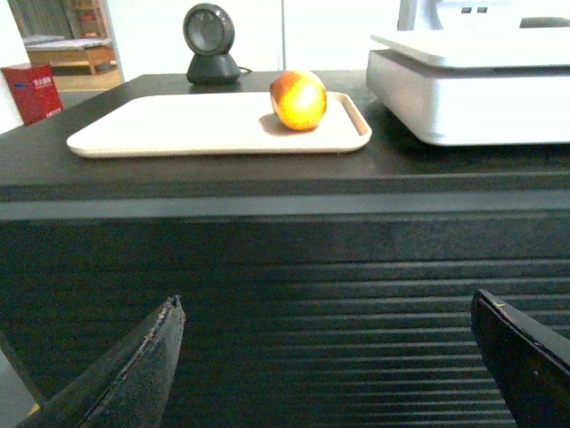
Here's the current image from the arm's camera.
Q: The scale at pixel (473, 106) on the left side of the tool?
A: No
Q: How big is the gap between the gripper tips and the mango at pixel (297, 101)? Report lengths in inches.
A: 12.1
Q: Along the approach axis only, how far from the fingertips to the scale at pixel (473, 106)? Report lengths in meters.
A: 0.222
